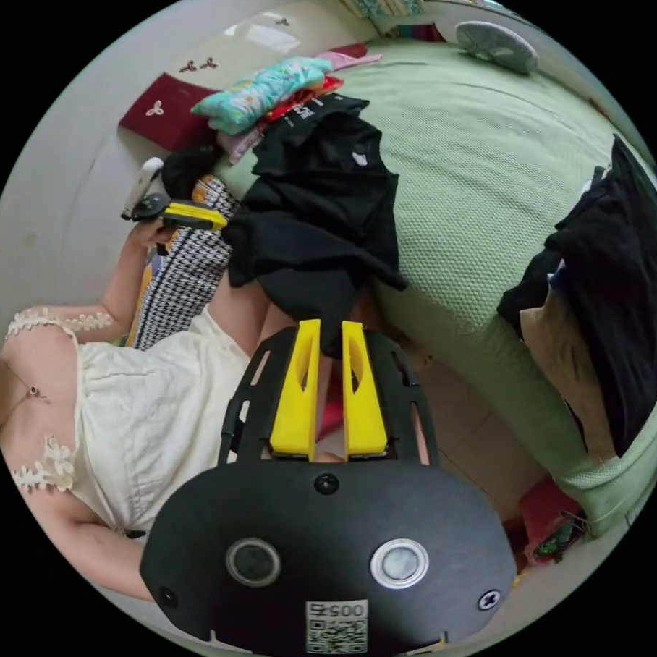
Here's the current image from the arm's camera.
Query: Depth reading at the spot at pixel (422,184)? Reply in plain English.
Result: Measured from the camera, the spot at pixel (422,184) is 28.1 cm away.
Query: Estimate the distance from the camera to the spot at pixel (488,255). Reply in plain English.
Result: Along the camera's viewing axis, the spot at pixel (488,255) is 22.1 cm out.
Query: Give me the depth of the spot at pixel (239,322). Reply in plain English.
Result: The spot at pixel (239,322) sits 37.0 cm from the camera.
